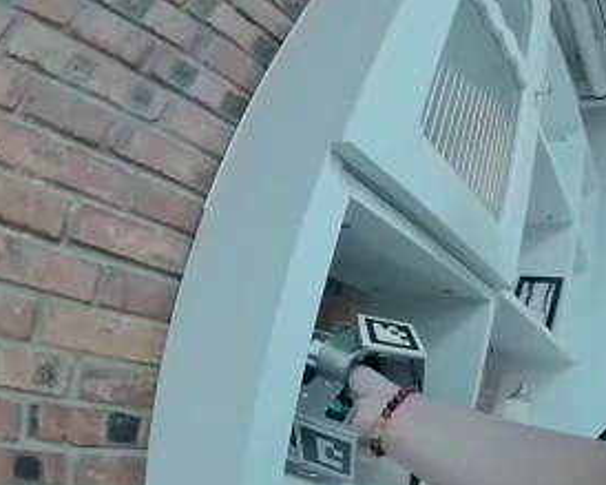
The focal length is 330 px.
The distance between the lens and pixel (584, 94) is 1239 mm.
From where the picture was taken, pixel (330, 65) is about 315 mm away.
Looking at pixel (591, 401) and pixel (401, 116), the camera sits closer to pixel (401, 116).
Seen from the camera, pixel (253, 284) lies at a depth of 249 mm.
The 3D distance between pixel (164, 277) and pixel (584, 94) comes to 1824 mm.
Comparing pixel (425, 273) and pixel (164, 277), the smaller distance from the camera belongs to pixel (425, 273).
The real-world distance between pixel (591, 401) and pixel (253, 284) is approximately 1149 mm.
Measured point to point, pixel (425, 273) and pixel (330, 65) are 231 mm apart.
